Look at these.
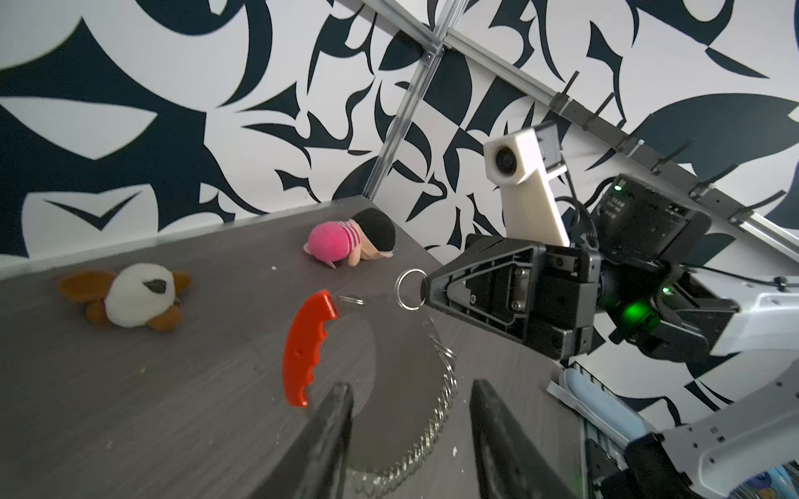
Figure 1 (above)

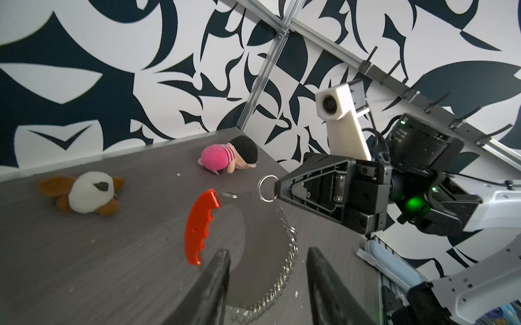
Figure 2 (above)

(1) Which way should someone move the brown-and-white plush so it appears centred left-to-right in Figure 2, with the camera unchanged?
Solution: right
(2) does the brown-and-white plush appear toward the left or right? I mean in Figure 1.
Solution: left
